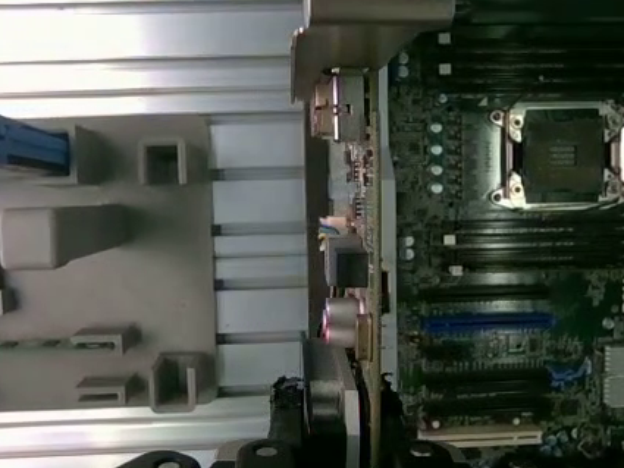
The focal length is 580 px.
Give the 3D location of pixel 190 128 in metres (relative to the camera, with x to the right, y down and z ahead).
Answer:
(-0.086, -0.075, 0.409)

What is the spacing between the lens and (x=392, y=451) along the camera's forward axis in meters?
0.111

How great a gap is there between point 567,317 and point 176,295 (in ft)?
0.920

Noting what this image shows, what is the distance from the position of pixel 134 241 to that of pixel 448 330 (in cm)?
23.2

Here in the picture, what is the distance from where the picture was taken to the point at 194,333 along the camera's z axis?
1.369 feet

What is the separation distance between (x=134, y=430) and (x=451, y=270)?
258mm

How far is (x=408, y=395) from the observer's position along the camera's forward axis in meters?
0.413

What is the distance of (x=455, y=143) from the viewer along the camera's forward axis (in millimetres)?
401

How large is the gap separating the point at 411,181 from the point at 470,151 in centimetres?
4.5

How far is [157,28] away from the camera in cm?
40.7

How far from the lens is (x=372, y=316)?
13.4 cm

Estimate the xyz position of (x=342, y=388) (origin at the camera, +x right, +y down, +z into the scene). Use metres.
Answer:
(0.007, 0.034, 0.129)

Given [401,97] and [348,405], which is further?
[401,97]

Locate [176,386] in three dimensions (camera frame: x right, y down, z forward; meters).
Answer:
(-0.094, 0.106, 0.401)

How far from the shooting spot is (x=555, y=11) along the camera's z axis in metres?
0.370

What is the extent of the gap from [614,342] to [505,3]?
250 mm

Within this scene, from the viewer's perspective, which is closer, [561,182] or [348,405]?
[348,405]

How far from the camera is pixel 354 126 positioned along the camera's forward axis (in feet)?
0.420

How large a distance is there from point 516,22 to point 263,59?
17.6 cm

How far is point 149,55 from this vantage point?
0.408 metres
